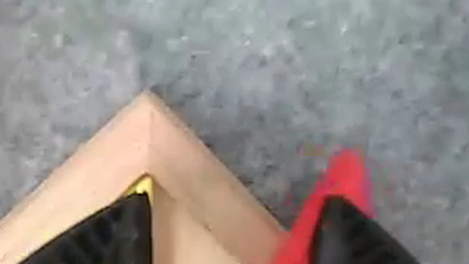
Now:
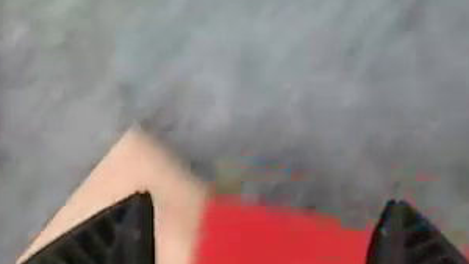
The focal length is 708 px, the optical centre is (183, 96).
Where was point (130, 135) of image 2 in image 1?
[142, 99]
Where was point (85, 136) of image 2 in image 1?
[87, 89]
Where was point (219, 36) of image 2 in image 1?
out of view
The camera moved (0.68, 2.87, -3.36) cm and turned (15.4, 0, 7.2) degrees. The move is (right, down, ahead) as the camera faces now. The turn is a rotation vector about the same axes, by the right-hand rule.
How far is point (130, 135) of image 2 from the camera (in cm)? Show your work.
Same point in image 1: (142, 99)
Lens distortion: small
Corrected for the turn = (142, 99) rotated by (-15.4, 0, -7.2) degrees = (153, 299)
Shift in y = 299 - 135 = 164 px
Pixels from centre = 299 - 96 = 203 px
Depth = (focal length * move down - pixels from centre * move ahead) / shift = (708 * 2.87 - 203 * (-3.36)) / 164 = (2031.96 - (-682.08)) / 164 = 2714.04 / 164 = 16.5 cm
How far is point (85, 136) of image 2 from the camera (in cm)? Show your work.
Same point in image 1: (87, 89)
Lens distortion: small
Corrected for the turn = (87, 89) rotated by (-15.4, 0, -7.2) degrees = (96, 296)
Shift in y = 296 - 136 = 160 px
Pixels from centre = 296 - 96 = 200 px
Depth = (focal length * move down - pixels from centre * move ahead) / shift = (708 * 2.87 - 200 * (-3.36)) / 160 = (2031.96 - (-672)) / 160 = 2703.96 / 160 = 16.9 cm
